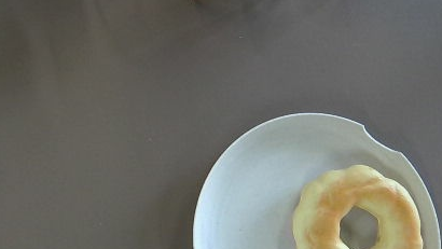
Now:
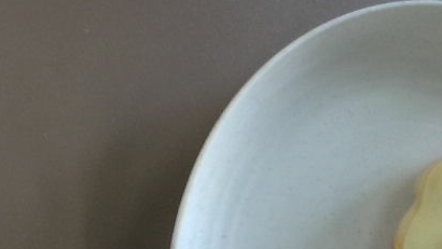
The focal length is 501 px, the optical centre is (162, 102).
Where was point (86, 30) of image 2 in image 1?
[161, 151]
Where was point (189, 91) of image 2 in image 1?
[208, 171]
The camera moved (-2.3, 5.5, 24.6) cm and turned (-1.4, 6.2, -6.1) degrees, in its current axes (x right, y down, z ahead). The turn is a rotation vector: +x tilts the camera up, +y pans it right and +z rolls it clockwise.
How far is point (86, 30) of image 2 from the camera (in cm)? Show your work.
Same point in image 1: (161, 151)
Lens distortion: small
Without the rotation = (161, 151) rotated by (1.4, -6.2, 6.1) degrees = (102, 136)
Parallax in y = 136 - 30 = 106 px
Pixels from centre = 136 - 102 = 34 px
Depth = (focal length · move down - pixels from centre · move ahead) / parallax = (501 · 5.5 - 34 · 24.6) / 106 = (2755.5 - 836.4) / 106 = 1919.1 / 106 = 18.1 cm
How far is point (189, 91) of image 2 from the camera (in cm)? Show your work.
Same point in image 1: (208, 171)
Lens distortion: small
Without the rotation = (208, 171) rotated by (1.4, -6.2, 6.1) degrees = (147, 160)
Parallax in y = 160 - 91 = 69 px
Pixels from centre = 160 - 102 = 58 px
Depth = (focal length · move down - pixels from centre · move ahead) / parallax = (501 · 5.5 - 58 · 24.6) / 69 = (2755.5 - 1426.8) / 69 = 1328.7 / 69 = 19.3 cm
